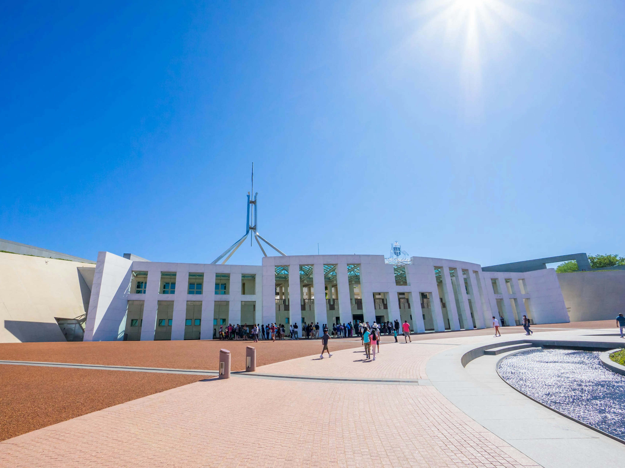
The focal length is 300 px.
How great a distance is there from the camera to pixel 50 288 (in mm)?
30035

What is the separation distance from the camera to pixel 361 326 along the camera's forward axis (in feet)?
53.7

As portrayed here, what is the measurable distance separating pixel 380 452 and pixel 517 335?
25594 millimetres

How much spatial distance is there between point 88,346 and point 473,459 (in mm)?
26273

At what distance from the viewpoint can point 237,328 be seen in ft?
108

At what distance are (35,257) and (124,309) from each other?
400 inches

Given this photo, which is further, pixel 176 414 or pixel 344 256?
pixel 344 256

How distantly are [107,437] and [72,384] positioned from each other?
19.4 ft

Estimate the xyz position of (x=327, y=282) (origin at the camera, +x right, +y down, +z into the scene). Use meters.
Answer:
(2.29, 7.72, 46.84)

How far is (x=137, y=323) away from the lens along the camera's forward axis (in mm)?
37616

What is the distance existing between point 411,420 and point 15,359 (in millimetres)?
18340

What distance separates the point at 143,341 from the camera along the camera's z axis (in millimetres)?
30812

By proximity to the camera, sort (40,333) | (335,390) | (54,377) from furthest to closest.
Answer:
1. (40,333)
2. (54,377)
3. (335,390)

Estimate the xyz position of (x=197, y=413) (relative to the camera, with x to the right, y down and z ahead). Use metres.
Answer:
(-2.44, 3.85, 6.44)

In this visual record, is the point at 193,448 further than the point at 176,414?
No

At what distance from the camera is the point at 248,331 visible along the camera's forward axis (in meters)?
35.7

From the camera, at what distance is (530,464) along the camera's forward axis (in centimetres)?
382

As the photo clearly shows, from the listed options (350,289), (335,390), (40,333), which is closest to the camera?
(335,390)

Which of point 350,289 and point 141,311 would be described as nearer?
point 141,311

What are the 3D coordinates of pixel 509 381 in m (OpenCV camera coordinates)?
(6.18, 4.66, 9.55)

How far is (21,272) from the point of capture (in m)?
28.7

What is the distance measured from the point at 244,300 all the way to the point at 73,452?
32747mm

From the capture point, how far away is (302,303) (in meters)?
41.1
